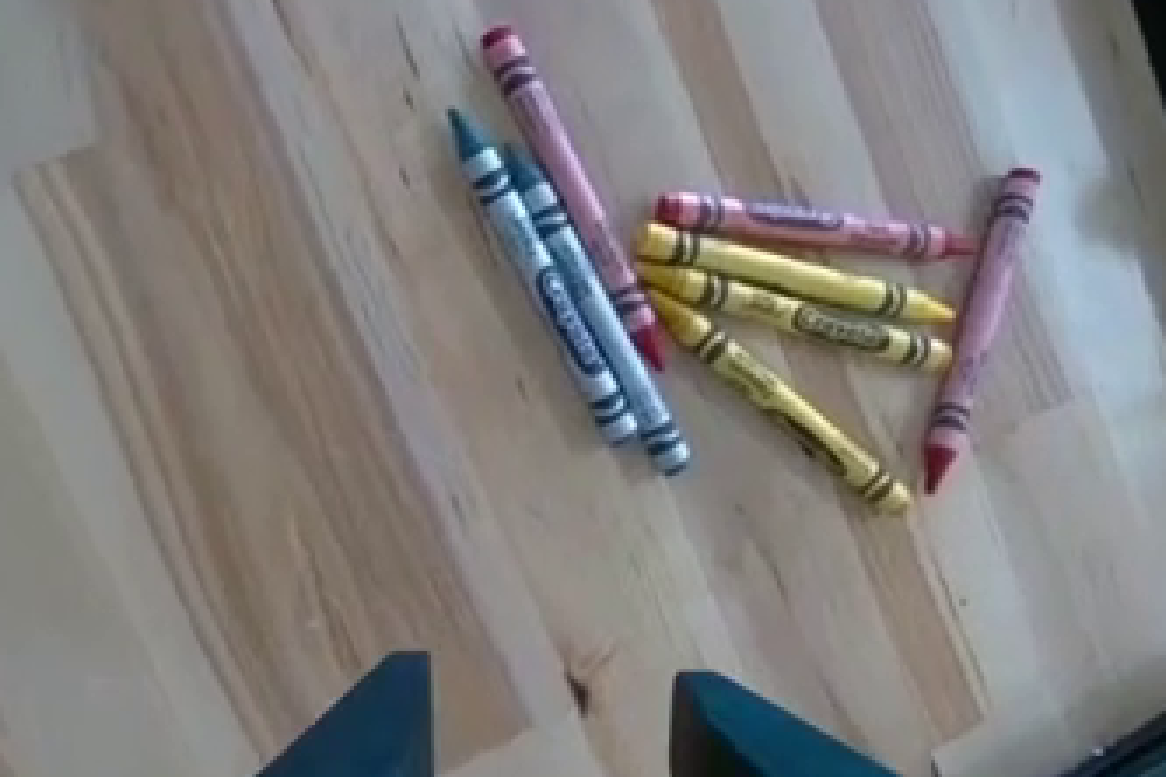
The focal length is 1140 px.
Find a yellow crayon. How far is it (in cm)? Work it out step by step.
Location: (702, 337)
Opposite edges: (653, 296), (904, 509)
Apparent size = √((904 − 653)² + (509 − 296)²) = 329 px
Actual size ≈ 9.0 cm
Depth = focal length × actual size ÷ apparent size = 1140 × 9.0 ÷ 329 = 31.2 cm
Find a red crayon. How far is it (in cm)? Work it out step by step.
Location: (512, 71)
Opposite edges: (494, 30), (662, 365)
Apparent size = √((662 − 494)² + (365 − 30)²) = 375 px
Actual size ≈ 9.0 cm
Depth = focal length × actual size ÷ apparent size = 1140 × 9.0 ÷ 375 = 27.4 cm
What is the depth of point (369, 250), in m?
0.272
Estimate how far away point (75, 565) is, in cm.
25.9
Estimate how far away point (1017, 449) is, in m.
0.320
